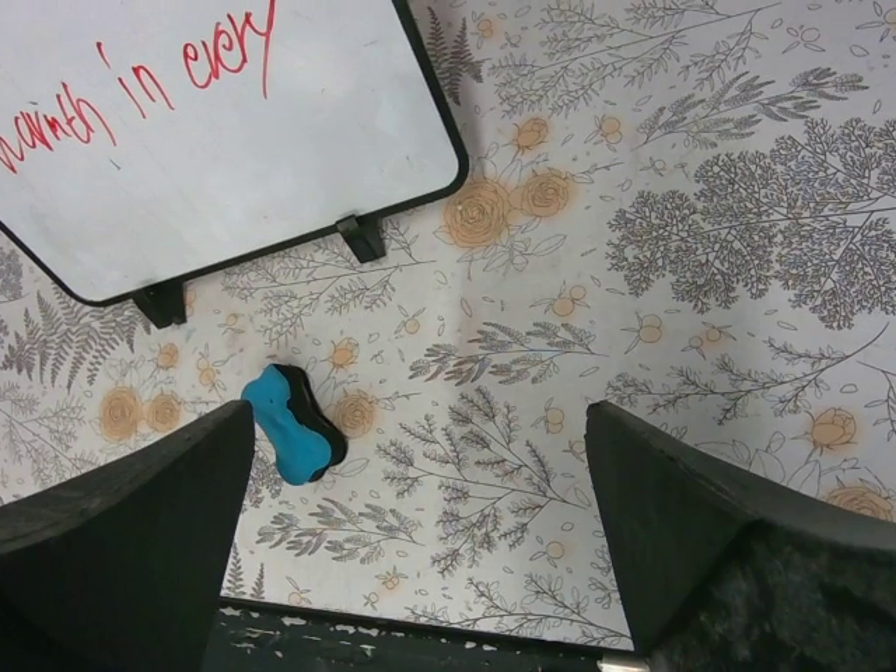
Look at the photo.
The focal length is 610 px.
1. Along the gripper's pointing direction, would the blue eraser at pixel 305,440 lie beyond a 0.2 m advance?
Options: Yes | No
No
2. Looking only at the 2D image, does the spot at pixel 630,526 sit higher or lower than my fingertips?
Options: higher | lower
lower
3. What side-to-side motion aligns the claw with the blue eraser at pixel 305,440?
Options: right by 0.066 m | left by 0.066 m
left by 0.066 m
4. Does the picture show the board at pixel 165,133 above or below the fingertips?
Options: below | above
above
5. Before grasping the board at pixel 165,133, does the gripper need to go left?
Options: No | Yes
Yes
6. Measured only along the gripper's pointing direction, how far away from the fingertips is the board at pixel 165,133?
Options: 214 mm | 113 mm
214 mm
